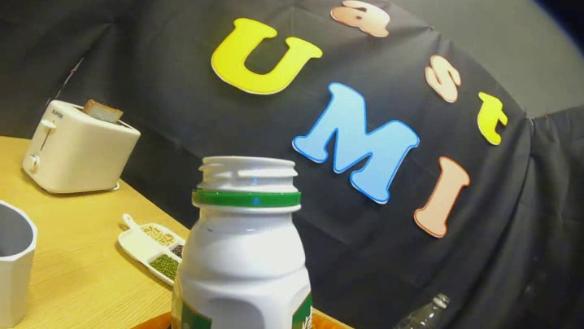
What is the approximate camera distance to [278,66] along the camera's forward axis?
2.495 ft

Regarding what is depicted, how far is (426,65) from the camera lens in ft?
2.653

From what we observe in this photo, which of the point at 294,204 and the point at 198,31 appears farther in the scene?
the point at 198,31

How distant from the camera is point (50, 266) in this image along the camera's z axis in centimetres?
18.5

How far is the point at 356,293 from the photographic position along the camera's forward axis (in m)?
0.718

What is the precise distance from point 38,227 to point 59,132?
180 millimetres

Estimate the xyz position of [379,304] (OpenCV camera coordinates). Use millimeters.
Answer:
(309, 491, 721)

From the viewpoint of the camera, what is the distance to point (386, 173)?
75.9 centimetres

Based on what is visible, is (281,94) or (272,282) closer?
(272,282)

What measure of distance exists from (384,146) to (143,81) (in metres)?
0.768

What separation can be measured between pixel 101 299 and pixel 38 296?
0.248ft

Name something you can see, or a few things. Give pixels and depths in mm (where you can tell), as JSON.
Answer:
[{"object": "pale wooden desk", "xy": [80, 288], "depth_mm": 189}, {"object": "clear plastic water bottle", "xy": [415, 325]}]

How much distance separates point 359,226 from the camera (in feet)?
2.420

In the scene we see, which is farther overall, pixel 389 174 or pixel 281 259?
pixel 389 174

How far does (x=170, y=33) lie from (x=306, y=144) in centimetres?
62.3

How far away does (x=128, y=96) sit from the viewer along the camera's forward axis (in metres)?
0.710

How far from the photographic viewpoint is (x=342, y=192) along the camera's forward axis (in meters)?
0.742

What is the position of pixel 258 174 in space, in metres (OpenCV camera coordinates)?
(-0.011, 0.004, 0.086)
